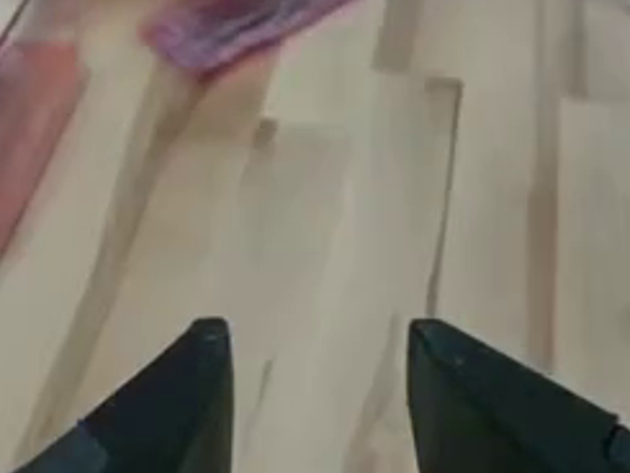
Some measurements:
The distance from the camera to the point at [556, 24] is 41.9 cm.
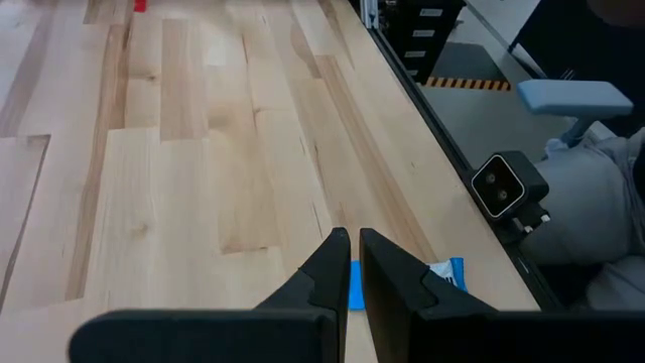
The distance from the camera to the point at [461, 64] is 197.1 cm.
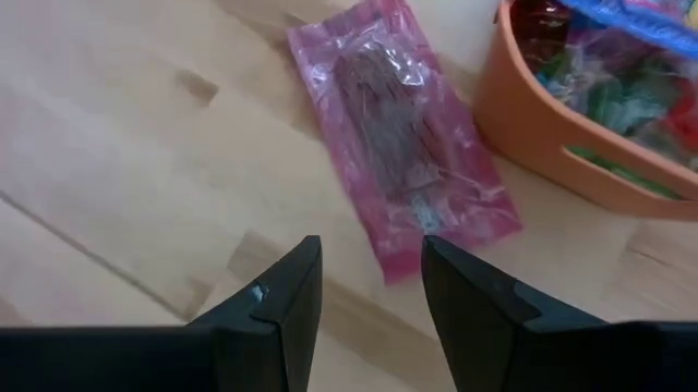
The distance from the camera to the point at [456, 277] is 8.2 cm.
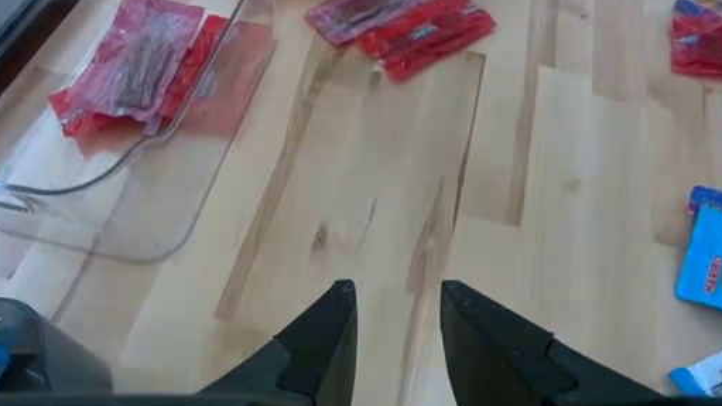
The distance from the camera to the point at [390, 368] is 26.1 cm.
